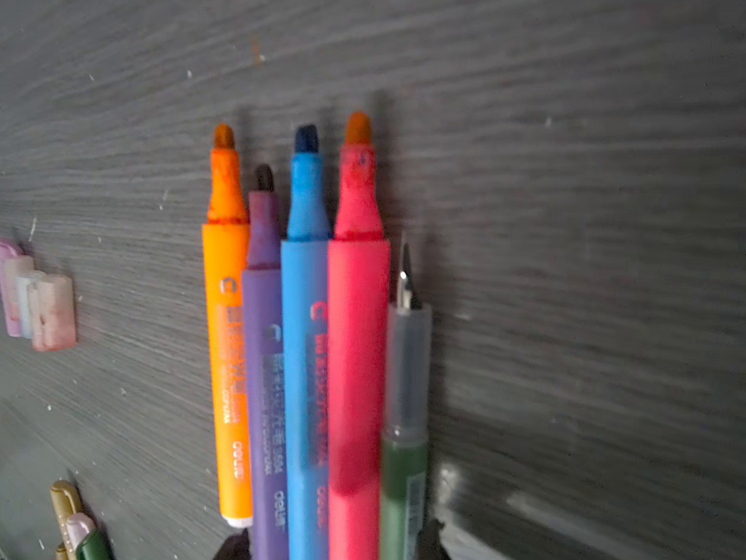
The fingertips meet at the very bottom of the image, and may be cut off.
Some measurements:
(1) What is the separation between the fingertips and the uncapped green pen at (x=398, y=491)? Measure in centimeters.
Solution: 2.1 cm
